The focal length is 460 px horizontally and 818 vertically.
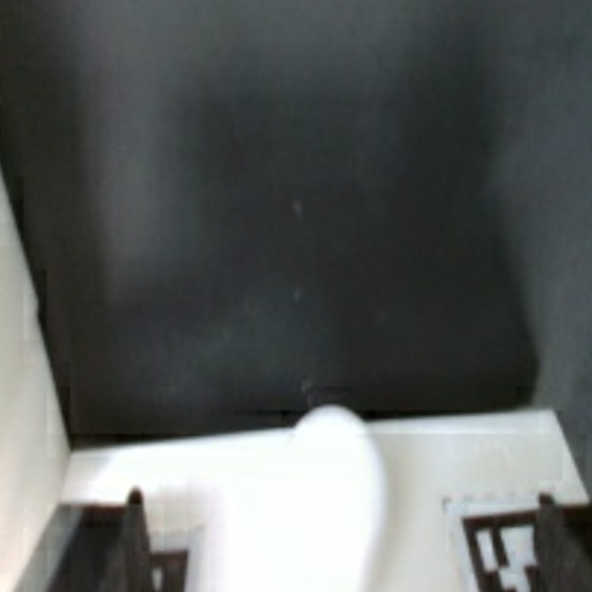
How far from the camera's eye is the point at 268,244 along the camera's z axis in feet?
0.31

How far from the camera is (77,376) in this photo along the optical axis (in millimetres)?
103

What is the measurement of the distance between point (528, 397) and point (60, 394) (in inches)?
4.28

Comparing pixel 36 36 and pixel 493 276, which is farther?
pixel 493 276

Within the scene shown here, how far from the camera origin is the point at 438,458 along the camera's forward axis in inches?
3.80

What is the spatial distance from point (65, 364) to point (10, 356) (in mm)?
26

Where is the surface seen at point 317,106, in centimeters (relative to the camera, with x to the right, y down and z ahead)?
(0.4, -2.0, 8.6)

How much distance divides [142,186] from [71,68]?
0.053ft

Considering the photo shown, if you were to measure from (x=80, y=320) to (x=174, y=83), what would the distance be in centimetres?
3.7

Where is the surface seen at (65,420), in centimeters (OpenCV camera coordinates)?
(-5.0, 1.5, 10.2)

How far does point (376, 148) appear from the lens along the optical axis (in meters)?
0.09

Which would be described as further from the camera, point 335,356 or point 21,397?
point 335,356

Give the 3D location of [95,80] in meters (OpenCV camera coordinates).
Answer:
(-0.035, -0.021, 0.082)

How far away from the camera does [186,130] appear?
0.09m

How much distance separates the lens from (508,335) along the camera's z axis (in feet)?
0.35

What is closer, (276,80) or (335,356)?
(276,80)

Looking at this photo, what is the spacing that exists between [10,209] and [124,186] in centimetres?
2.1

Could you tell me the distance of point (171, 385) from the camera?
0.11m

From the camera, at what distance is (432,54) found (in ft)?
0.27

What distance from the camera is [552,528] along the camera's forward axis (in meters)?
0.08

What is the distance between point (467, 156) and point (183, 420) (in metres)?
0.07
